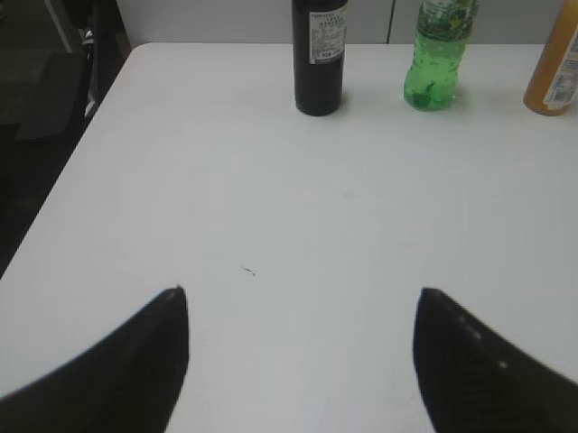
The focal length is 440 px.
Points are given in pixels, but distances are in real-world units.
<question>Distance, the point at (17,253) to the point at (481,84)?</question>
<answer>566 mm</answer>
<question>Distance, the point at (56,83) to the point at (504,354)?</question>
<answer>739 mm</answer>
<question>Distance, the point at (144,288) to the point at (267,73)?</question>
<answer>349 mm</answer>
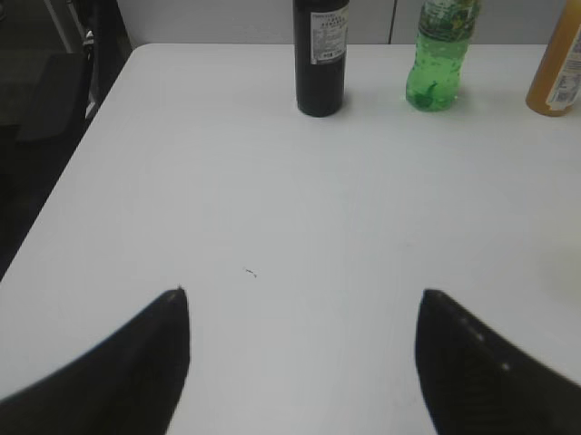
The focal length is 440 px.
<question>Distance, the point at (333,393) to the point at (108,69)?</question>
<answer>664 mm</answer>
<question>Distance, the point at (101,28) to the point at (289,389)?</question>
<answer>687 mm</answer>
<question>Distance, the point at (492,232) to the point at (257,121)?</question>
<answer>289 mm</answer>
